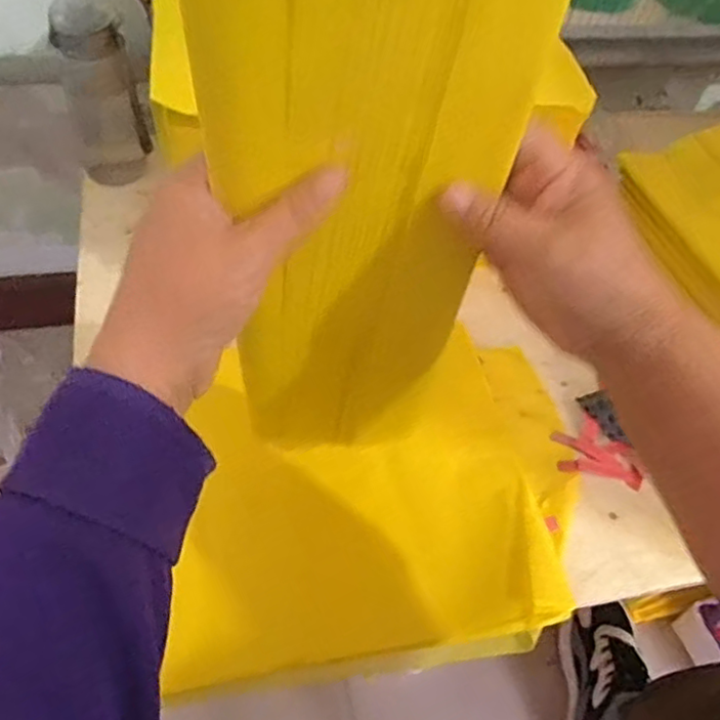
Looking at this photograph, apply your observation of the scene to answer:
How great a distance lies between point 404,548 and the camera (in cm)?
47.9

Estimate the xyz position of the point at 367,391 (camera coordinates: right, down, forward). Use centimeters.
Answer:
(0.4, 2.1, 42.3)

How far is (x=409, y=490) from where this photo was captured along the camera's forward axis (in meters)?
0.507

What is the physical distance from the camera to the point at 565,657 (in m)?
0.861

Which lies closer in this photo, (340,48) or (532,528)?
(340,48)

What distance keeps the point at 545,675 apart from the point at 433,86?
2.739 ft

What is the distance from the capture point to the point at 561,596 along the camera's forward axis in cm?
46.7

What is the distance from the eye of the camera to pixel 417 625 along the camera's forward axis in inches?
17.83

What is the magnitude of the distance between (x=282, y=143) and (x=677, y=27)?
33.55 inches

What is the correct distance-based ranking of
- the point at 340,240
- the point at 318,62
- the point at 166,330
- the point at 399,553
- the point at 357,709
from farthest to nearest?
the point at 357,709
the point at 399,553
the point at 340,240
the point at 166,330
the point at 318,62

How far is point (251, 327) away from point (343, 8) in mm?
168

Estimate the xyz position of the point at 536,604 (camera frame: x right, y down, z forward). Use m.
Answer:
(0.121, 0.170, 0.453)

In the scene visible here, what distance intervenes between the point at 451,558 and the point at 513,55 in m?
0.352

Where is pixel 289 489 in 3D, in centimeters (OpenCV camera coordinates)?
(-5.6, 10.0, 48.7)

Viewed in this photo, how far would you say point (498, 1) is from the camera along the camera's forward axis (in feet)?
0.695

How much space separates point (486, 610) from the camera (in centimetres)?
45.5

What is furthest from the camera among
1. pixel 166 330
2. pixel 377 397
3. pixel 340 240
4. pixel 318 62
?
pixel 377 397

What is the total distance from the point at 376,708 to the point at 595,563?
0.436 meters

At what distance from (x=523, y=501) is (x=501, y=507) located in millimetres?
19

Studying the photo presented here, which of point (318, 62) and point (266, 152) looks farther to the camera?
point (266, 152)

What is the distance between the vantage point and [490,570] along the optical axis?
0.468 m

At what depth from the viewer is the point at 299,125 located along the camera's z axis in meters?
0.224

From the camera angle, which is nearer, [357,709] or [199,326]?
[199,326]
